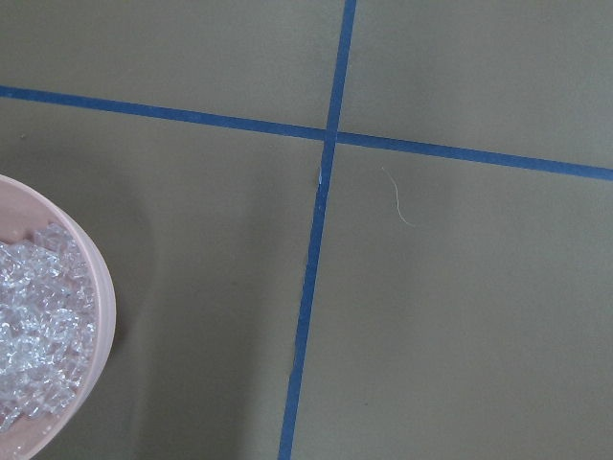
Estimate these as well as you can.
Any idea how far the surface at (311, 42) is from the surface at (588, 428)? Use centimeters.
40.5 centimeters
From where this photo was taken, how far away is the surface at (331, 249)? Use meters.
0.379 meters
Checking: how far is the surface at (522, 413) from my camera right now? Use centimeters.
36.4 centimeters
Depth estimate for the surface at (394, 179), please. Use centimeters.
38.6 centimeters
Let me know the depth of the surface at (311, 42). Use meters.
0.400 meters
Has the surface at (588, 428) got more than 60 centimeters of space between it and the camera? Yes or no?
no
